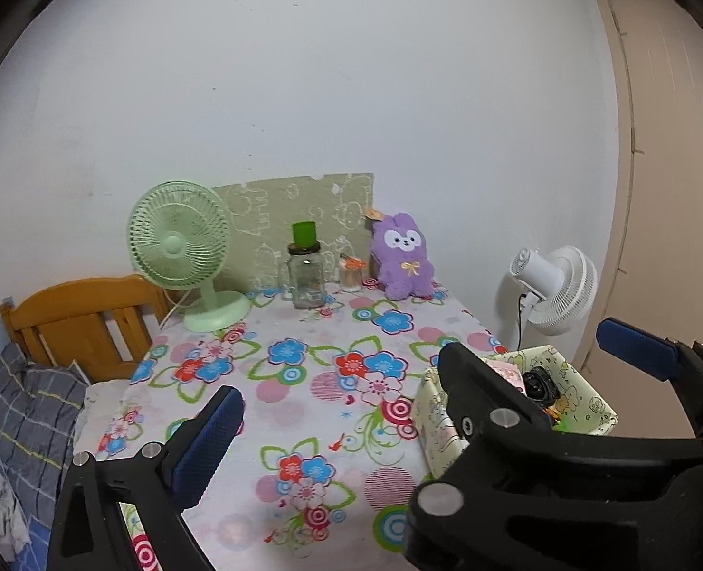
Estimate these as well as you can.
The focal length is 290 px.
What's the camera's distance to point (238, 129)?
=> 0.592 m.
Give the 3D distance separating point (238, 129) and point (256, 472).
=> 0.687 m.
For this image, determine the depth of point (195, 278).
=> 0.507 m.
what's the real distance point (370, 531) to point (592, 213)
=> 1.275 m.
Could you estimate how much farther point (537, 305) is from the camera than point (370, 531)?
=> 0.542 m.
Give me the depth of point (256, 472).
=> 0.284 m.
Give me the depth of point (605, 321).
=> 0.115 m.
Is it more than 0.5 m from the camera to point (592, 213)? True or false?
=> True.
